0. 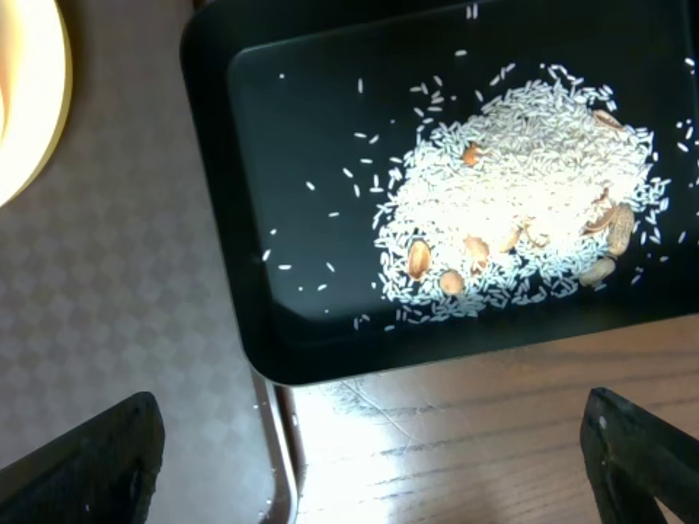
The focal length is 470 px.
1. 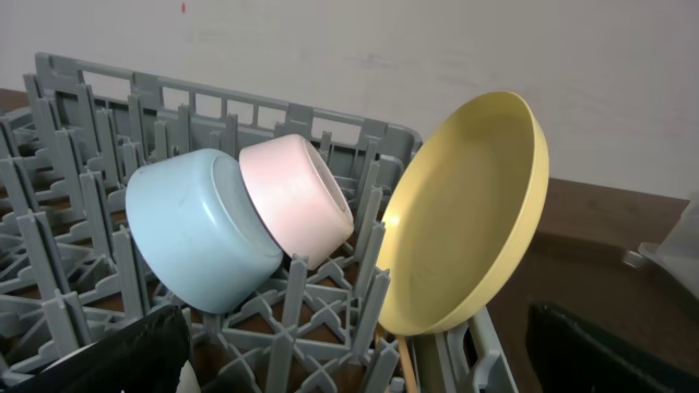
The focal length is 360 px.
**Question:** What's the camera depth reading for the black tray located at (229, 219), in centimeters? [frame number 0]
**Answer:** 23.7

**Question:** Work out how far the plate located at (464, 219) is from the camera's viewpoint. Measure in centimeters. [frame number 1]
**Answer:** 26.2

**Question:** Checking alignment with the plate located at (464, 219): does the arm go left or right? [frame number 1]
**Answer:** right

